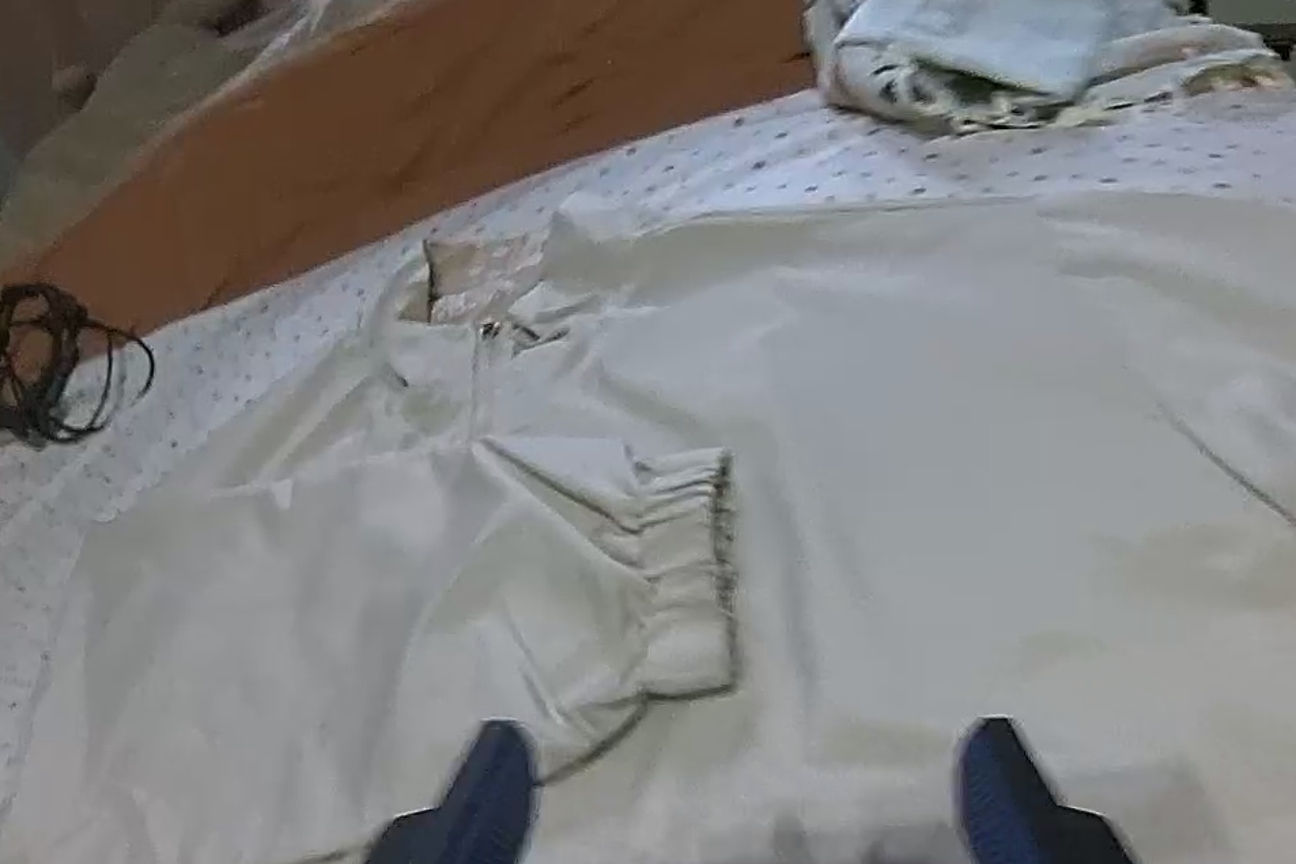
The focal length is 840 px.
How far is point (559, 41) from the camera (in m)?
0.62
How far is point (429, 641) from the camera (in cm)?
33.0
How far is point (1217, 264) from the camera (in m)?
0.37
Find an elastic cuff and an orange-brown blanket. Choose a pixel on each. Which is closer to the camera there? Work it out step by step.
Elastic cuff: at (688, 640), depth ≈ 29.8 cm
Orange-brown blanket: at (507, 74), depth ≈ 62.5 cm
Comparison: 29.8 < 62.5
Closer to the camera: elastic cuff
